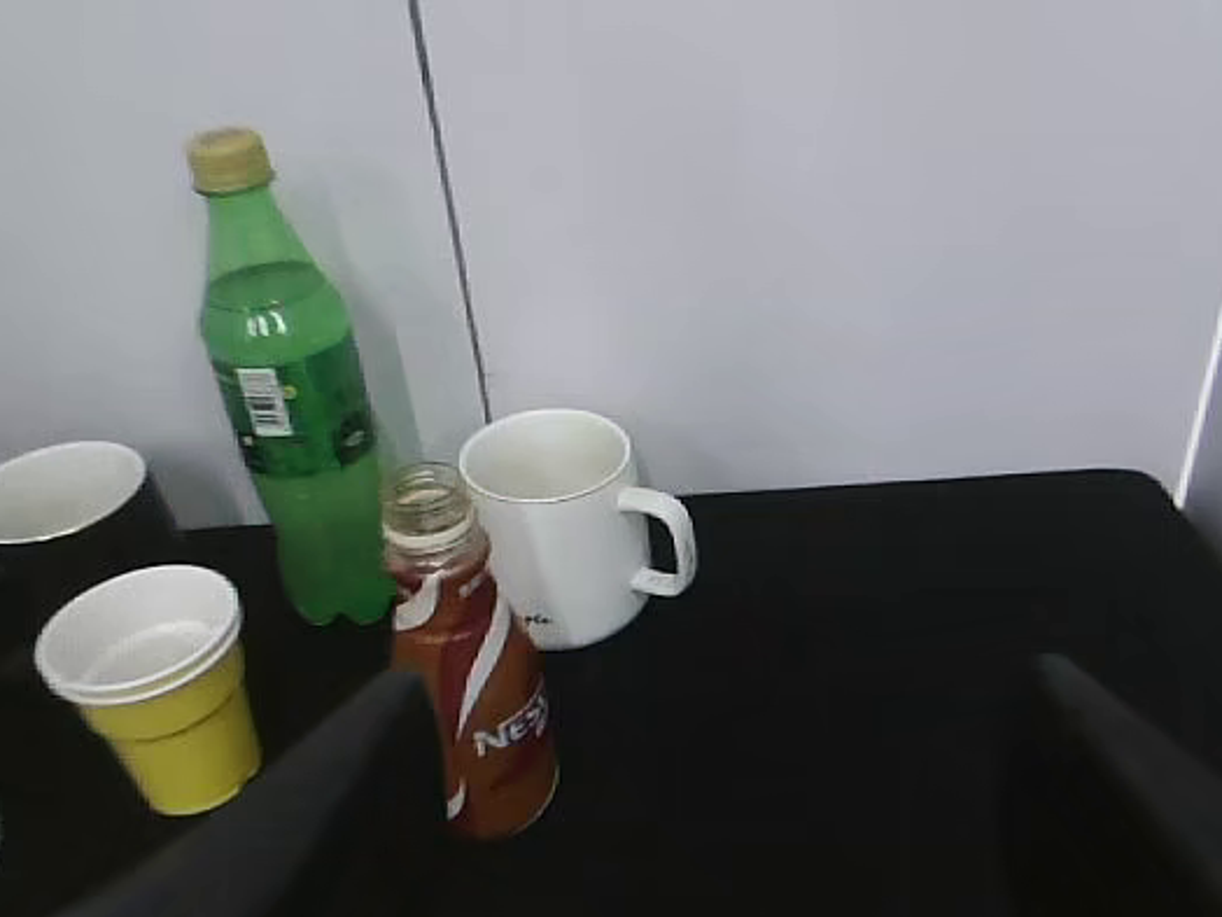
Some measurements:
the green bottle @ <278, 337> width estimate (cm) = 5.6
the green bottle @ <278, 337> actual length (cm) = 22.1
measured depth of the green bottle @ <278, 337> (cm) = 48.0
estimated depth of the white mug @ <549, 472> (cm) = 57.4
